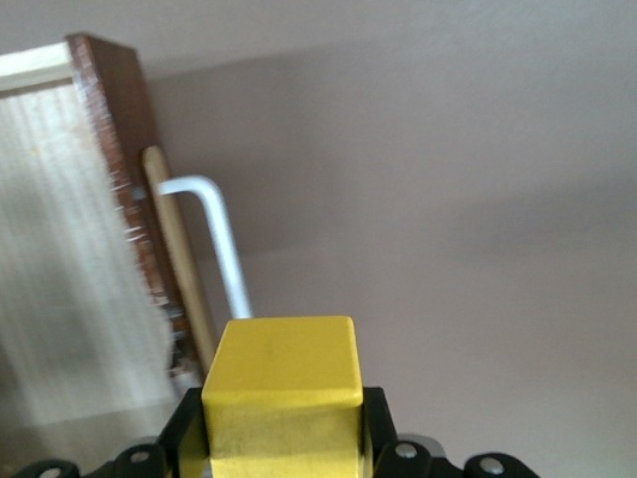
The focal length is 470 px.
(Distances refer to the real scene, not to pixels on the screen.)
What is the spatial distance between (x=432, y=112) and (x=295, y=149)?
4.76 inches

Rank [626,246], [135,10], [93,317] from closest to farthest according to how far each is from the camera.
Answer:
[93,317] < [135,10] < [626,246]

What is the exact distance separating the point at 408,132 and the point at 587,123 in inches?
6.02

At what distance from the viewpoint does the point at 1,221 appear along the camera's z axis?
0.977ft

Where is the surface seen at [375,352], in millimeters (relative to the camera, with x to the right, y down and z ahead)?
(57, 114, 467)

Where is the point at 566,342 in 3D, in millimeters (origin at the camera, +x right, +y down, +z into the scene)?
(247, 104, 461)

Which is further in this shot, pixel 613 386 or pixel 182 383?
pixel 613 386

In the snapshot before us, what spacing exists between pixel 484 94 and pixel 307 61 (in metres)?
0.151

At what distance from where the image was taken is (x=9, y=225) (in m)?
0.299

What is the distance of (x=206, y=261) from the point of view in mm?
438

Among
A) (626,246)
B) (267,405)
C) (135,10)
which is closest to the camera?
(267,405)

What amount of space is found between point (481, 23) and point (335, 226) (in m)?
0.206

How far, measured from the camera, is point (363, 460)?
14.3 cm

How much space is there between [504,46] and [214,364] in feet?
1.167

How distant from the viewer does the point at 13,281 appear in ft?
1.017

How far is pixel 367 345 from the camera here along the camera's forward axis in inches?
18.28

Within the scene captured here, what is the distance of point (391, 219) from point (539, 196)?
133mm

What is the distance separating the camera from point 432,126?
0.399 meters

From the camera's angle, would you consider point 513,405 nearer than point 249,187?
No

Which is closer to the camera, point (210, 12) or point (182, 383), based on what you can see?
point (182, 383)

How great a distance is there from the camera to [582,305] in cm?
44.9

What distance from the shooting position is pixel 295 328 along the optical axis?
0.553ft

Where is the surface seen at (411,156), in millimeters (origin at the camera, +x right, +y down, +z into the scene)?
(81, -72, 407)
